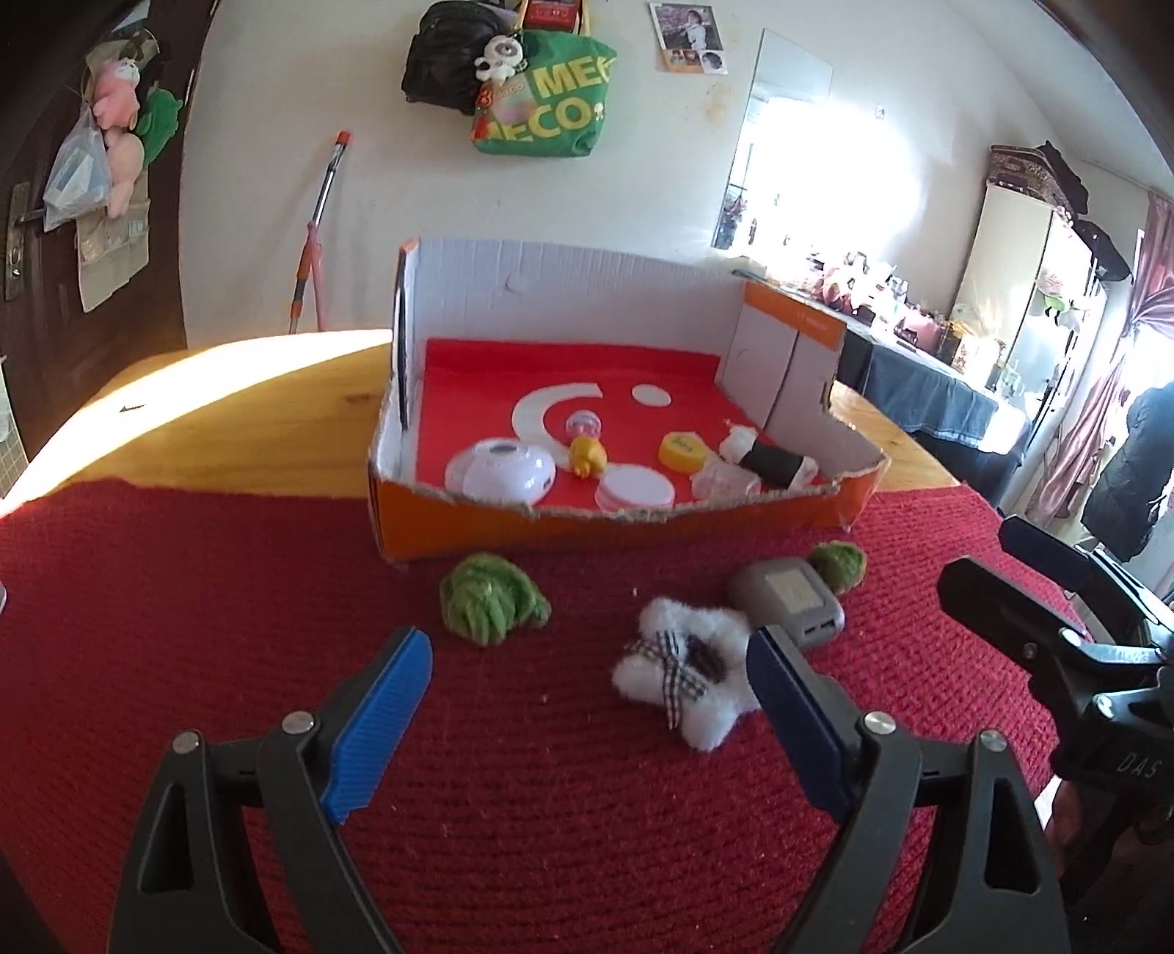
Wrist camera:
For the log: distance between the green knot at (486, 597) and the white fluffy toy at (687, 664)? 3.0 inches.
Measure the width of the green knot at (486, 597) from the image. 1.4 inches.
Which is nearer in depth, the white fluffy toy at (687, 664) or the orange cardboard box at (483, 289)? The white fluffy toy.
